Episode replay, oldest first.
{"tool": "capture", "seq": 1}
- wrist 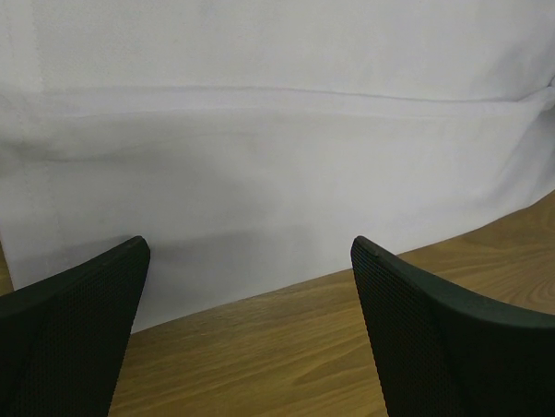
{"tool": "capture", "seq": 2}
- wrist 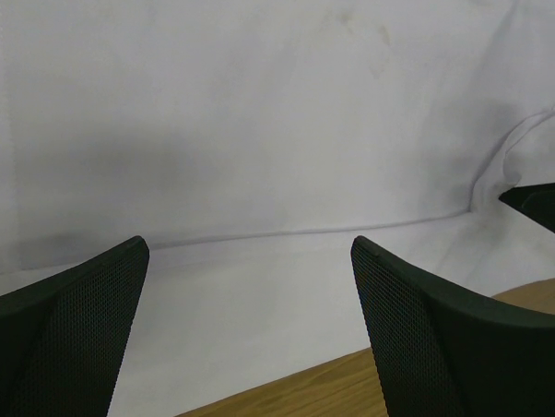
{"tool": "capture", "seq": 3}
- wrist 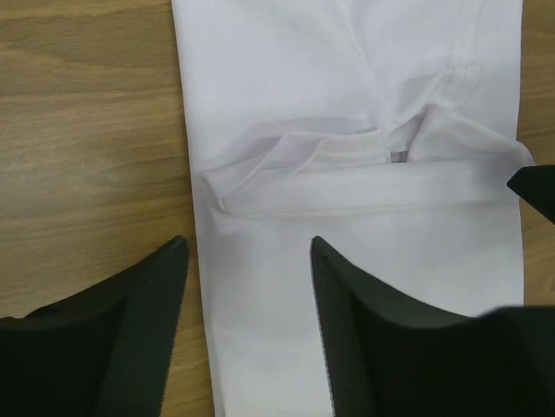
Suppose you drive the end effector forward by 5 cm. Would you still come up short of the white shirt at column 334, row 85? Yes
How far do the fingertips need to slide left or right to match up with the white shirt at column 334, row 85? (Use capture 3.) 4.7 cm to the right
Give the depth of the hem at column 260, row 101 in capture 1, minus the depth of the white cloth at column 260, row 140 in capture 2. -3.8 cm
